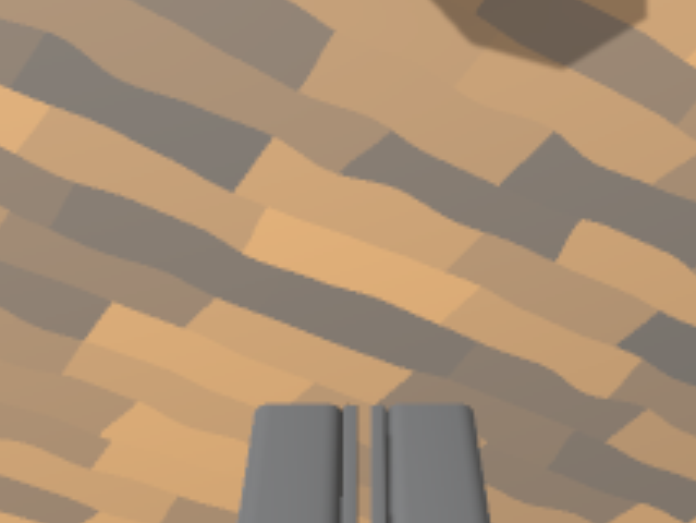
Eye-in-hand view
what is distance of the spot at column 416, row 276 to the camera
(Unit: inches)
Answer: 9.2
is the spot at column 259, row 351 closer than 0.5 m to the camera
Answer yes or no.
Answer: yes
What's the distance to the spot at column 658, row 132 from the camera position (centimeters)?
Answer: 20.8
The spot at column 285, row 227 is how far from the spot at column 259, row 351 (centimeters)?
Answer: 3.3
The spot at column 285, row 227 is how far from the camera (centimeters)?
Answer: 22.3
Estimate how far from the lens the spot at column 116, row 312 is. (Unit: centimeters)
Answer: 23.9
